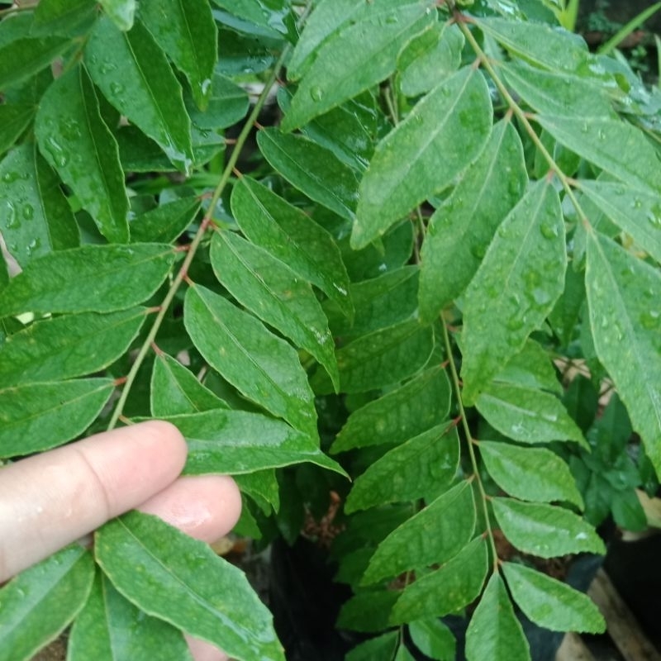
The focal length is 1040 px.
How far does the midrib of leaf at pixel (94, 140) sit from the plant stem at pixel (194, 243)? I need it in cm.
3.2 cm
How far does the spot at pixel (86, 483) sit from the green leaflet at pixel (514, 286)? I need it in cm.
9.3 cm
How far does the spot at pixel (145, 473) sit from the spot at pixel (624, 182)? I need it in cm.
11.5 cm
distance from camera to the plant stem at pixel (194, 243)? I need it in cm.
24.4 cm
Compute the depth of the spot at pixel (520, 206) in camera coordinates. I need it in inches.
8.5 in
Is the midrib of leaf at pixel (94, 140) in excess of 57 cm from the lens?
nope
